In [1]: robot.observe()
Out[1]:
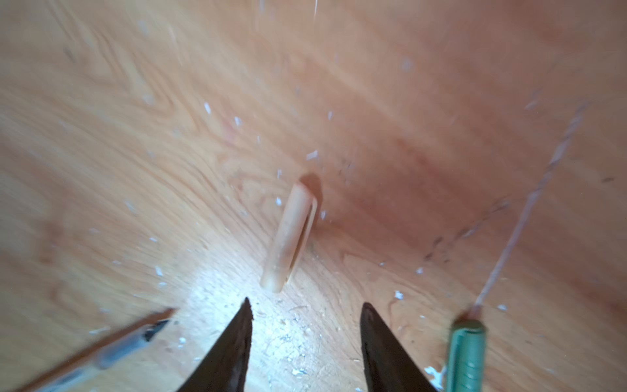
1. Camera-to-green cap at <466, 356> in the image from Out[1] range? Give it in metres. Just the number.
0.125
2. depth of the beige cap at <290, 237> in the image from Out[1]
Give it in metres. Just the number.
0.130
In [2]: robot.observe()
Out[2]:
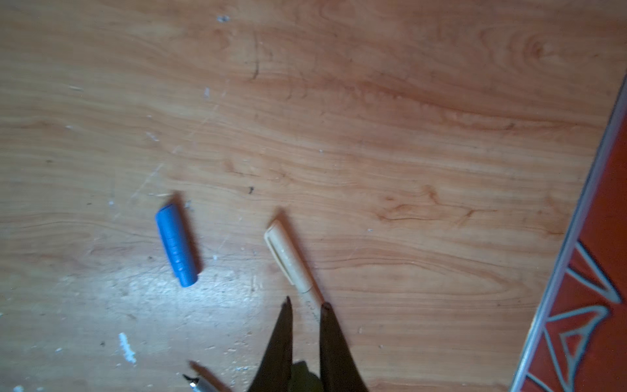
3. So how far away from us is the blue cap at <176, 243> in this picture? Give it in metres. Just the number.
0.155
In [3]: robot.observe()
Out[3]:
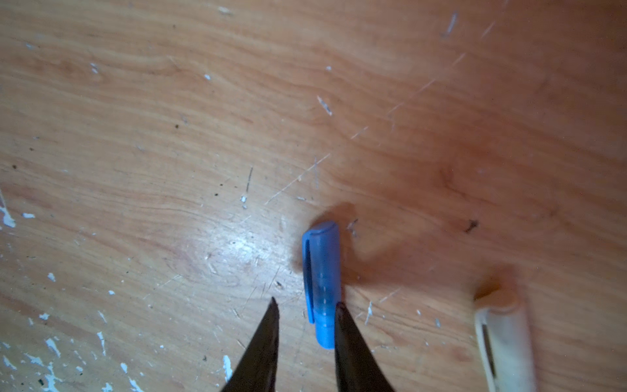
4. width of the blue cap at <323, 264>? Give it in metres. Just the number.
0.018
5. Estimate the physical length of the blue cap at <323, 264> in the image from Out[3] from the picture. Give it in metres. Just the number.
0.057
